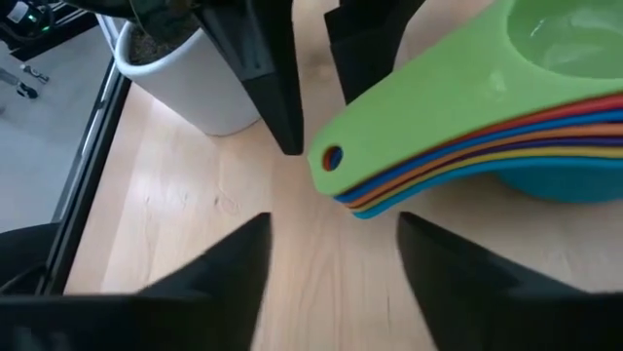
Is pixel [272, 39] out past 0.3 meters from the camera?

No.

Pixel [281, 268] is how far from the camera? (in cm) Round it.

About 17 centimeters.

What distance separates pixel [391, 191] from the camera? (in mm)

About 113 millimeters.

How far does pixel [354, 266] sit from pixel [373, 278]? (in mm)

About 11 millimeters.

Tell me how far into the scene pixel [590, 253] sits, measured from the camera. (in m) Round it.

About 0.12 meters.

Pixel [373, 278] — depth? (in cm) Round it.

About 15 centimeters.

